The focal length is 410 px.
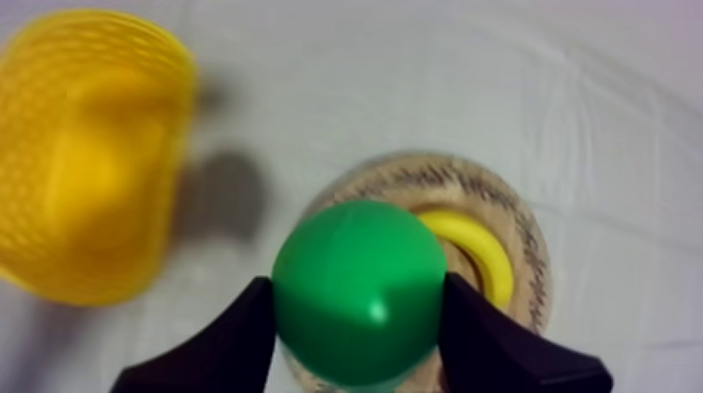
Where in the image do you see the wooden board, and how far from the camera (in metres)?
(522, 235), 0.450 metres

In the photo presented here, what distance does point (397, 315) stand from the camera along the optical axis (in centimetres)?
11.6

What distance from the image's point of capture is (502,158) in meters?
0.459

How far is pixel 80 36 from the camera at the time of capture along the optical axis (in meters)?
0.282

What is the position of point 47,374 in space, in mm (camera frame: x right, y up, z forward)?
(-340, -196, 326)

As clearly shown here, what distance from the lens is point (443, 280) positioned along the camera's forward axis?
12.8 cm

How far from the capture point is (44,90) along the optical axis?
0.987 feet

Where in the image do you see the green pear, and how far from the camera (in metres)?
(361,294), 0.115 metres

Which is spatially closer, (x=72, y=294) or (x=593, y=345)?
(x=72, y=294)

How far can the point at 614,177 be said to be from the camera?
50.9 cm

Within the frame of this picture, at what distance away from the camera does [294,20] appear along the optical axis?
1.331ft

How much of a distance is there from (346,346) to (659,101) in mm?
731

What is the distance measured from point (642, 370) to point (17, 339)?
3.020 feet

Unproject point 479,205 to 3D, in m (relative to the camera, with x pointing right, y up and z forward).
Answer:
(0.144, -0.006, 0.438)

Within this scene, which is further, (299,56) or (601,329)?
(601,329)

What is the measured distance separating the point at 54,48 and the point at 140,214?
0.614 ft

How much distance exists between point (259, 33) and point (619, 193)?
541 mm

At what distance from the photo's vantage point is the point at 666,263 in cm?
54.3

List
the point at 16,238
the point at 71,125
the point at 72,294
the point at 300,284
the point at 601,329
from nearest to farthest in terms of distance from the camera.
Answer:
the point at 300,284 → the point at 72,294 → the point at 16,238 → the point at 71,125 → the point at 601,329

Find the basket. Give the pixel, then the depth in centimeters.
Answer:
(83, 157), 34.8 centimeters
